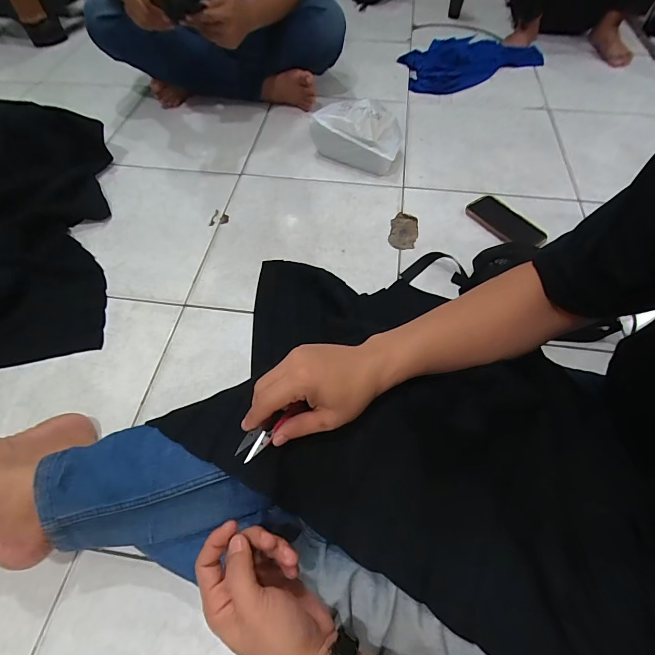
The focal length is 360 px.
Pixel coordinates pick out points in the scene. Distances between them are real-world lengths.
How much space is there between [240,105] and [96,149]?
1.273ft

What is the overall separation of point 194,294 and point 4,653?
53.2cm

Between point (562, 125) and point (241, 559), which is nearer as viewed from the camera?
point (241, 559)

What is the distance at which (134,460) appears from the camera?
41.1 cm

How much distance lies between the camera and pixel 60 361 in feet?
2.045

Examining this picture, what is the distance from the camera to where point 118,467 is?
0.412 metres

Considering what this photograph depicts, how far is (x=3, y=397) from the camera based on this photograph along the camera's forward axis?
1.938ft

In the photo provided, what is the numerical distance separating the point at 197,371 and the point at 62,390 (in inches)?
8.53

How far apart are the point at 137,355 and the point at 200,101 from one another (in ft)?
2.550

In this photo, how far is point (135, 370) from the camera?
608mm

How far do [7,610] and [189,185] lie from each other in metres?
0.796

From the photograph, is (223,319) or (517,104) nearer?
(223,319)

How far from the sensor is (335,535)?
364mm

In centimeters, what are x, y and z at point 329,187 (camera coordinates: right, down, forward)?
(0.4, -32.1, 83.9)

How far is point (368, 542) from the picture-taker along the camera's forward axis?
1.182 ft

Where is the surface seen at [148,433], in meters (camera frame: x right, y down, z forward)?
(-0.211, 0.124, 0.429)

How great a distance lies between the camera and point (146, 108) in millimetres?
1003

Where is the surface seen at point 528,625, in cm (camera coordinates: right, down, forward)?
(16.7, 24.8, 30.4)

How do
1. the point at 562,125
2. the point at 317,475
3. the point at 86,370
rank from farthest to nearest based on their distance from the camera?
1. the point at 562,125
2. the point at 86,370
3. the point at 317,475

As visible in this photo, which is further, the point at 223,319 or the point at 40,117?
the point at 40,117

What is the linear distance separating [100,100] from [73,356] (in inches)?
38.08

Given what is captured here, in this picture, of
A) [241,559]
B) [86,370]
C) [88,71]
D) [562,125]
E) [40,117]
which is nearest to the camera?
[241,559]

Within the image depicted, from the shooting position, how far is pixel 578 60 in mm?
1131
